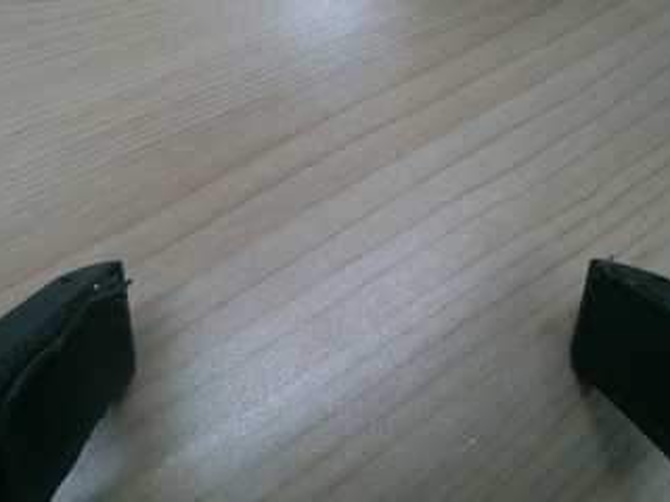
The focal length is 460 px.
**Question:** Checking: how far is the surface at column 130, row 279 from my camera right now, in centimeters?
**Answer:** 10.5 cm or so.

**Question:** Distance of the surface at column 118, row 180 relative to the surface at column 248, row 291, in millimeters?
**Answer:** Just about 47 mm.

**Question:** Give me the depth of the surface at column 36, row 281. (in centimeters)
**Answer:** Approximately 10.4 cm.

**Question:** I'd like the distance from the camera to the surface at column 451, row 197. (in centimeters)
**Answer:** Approximately 12.4 cm.

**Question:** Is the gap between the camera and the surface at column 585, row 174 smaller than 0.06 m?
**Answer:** no

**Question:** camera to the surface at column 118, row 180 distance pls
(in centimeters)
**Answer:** Looks like 11.7 cm.

